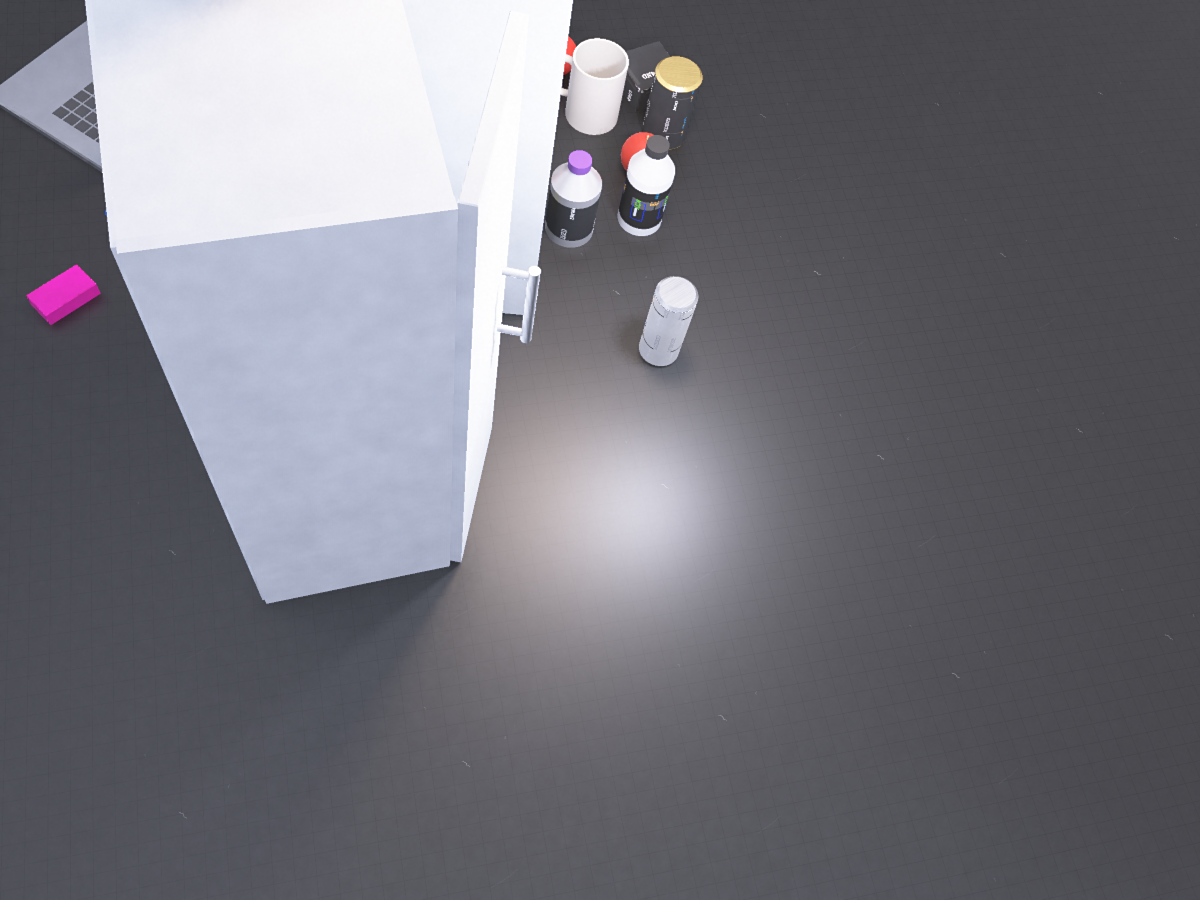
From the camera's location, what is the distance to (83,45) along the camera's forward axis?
1.547 m

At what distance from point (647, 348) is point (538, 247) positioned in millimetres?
200

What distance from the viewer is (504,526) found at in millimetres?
1317

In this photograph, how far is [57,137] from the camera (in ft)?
4.827

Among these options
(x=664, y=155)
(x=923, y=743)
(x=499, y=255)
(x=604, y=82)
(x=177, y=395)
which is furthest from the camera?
(x=604, y=82)

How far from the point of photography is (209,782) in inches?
45.13

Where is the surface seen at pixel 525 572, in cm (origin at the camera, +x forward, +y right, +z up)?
(129.4, -8.7, -14.3)

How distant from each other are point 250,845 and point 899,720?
0.721 m

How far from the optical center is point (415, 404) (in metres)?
0.925

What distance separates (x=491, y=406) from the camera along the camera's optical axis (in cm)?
127.8

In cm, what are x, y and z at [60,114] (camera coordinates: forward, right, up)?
(148.8, -72.6, 45.1)

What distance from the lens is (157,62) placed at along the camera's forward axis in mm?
735

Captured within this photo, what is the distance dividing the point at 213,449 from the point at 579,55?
2.964 feet

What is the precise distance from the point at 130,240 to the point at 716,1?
1.334m

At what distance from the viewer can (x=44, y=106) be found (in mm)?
1491

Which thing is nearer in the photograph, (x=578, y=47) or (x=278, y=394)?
(x=278, y=394)
